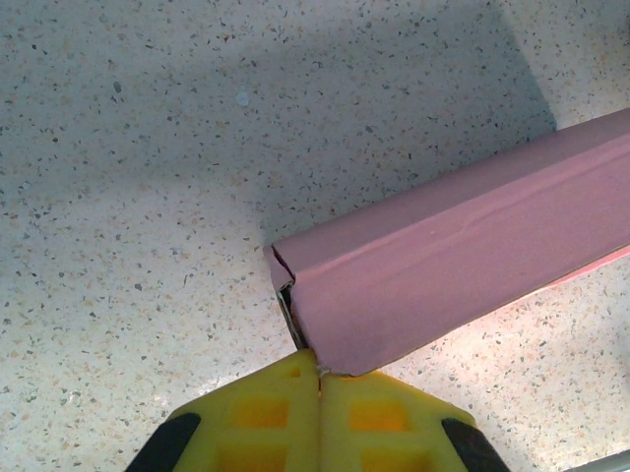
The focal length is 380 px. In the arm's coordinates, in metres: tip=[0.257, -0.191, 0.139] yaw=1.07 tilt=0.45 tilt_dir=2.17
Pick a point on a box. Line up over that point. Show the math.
Box: at (372, 284)
Where the gripper would land: (272, 278)
Offset right in the image ≈ 0.013 m
Offset up in the image ≈ 0.023 m
Image right, in the arm's axes = (cos(yaw), sin(yaw)) = (cos(1.07), sin(1.07)) = (0.480, 0.877)
Image up, in the arm's axes = (-sin(yaw), cos(yaw)) = (-0.877, 0.480)
Move = offset right × image right + offset up × image up = 0.013 × (0.480, 0.877) + 0.023 × (-0.877, 0.480) = (-0.014, 0.022) m
New position = tip + move = (0.257, -0.191) + (-0.014, 0.022) = (0.243, -0.169) m
Length of the move = √((-0.014)² + 0.022²) = 0.026 m
Already lined up (within 0.02 m)? 0.026 ≥ 0.02, so no
